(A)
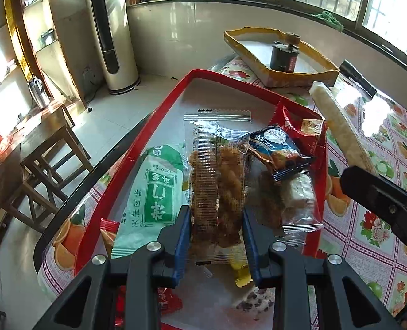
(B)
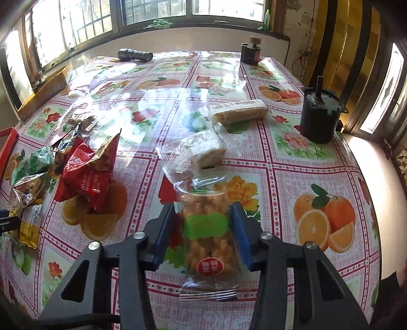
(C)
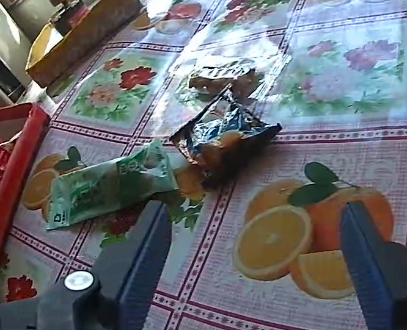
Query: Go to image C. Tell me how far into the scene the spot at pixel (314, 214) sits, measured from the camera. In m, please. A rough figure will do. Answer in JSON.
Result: {"value_m": 0.20}
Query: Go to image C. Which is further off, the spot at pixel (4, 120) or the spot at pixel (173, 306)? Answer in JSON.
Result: {"value": "spot at pixel (4, 120)"}
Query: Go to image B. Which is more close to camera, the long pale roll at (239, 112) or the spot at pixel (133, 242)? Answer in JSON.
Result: {"value": "spot at pixel (133, 242)"}
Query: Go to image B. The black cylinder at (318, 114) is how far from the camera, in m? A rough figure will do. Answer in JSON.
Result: {"value_m": 0.14}
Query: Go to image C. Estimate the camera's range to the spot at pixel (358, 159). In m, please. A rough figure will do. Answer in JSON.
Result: {"value_m": 0.20}
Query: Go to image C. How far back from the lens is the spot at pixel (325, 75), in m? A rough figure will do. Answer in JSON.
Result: {"value_m": 0.26}
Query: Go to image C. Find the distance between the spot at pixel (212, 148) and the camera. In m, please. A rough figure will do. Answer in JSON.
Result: {"value_m": 0.25}
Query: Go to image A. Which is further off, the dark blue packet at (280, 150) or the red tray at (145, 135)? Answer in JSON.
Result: {"value": "red tray"}
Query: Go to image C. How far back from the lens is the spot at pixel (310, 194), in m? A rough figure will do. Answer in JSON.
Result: {"value_m": 0.21}
